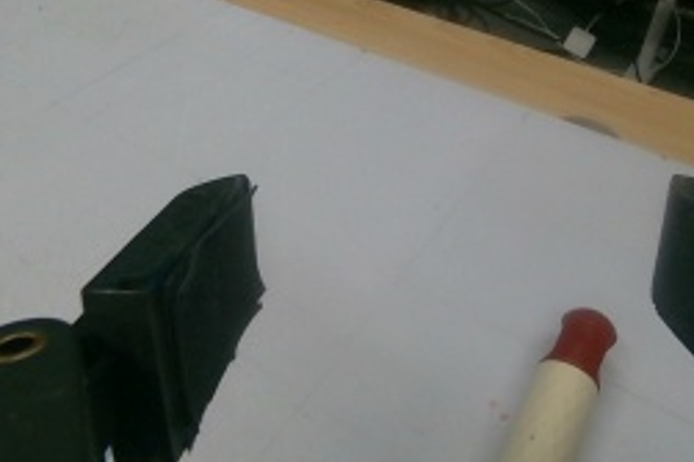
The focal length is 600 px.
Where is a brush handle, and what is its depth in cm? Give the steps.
Location: (537, 457)
Edges: (522, 414), (578, 436)
Apparent size = sqrt((578 - 522)^2 + (436 - 414)^2) = 60 px
Physical size ≈ 2.0 cm
Distance = focal length * physical size / apparent size = 600 * 2.0 / 60 = 20.0 cm
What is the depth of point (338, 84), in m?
0.373
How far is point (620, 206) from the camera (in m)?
0.304
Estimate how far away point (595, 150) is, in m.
0.334
